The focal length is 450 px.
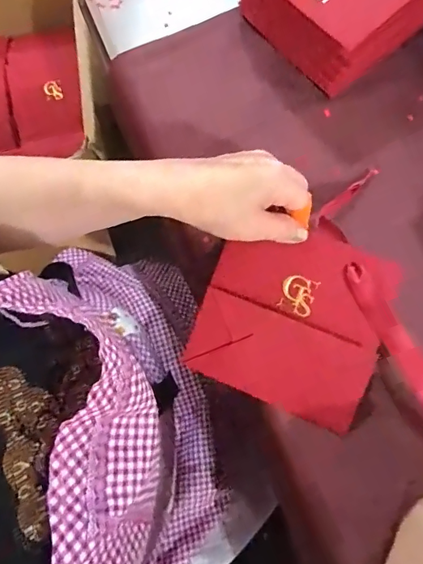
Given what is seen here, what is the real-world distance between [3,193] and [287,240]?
218 mm

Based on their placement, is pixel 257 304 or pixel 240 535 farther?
pixel 240 535

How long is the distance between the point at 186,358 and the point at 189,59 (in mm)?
303

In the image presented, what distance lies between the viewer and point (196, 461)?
54.2cm

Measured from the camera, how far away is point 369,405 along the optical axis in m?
0.375

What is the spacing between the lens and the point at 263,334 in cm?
36.8

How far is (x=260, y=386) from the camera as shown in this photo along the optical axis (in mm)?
371

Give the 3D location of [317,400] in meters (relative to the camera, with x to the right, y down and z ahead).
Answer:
(0.083, 0.091, 0.363)

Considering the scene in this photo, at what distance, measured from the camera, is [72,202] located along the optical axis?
324mm

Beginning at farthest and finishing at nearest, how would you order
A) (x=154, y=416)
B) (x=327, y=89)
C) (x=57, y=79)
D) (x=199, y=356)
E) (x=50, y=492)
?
(x=57, y=79)
(x=327, y=89)
(x=199, y=356)
(x=154, y=416)
(x=50, y=492)

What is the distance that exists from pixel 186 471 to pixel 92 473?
0.290 meters

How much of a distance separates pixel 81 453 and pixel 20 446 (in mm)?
37

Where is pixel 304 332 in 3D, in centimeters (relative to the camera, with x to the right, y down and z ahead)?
(7.4, 3.8, 36.3)

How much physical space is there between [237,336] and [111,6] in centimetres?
38.8

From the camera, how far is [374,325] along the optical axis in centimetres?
35.2

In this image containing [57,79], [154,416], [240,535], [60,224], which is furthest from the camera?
[57,79]

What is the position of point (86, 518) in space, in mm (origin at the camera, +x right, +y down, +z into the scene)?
(-66, 124, 255)

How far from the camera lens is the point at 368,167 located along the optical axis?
1.364 ft

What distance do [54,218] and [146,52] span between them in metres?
0.234

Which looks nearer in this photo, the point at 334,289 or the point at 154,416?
the point at 154,416

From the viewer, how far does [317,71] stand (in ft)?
1.342

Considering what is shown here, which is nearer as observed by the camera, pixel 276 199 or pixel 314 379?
pixel 276 199

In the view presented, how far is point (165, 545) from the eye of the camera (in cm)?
50.0
